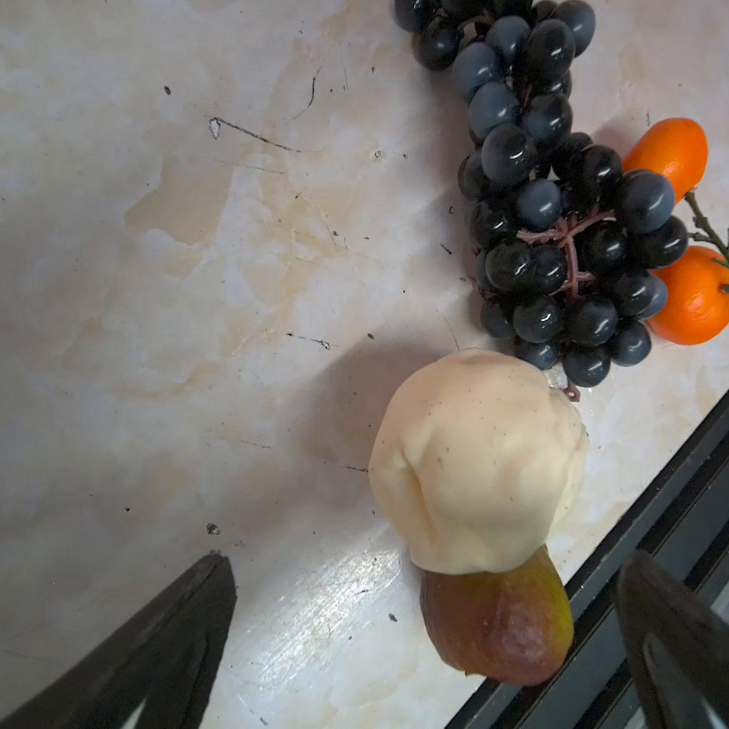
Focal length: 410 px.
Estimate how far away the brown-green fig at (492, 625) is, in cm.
13.8
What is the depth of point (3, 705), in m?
0.13
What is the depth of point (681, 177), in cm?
17.6
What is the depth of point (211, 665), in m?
0.09
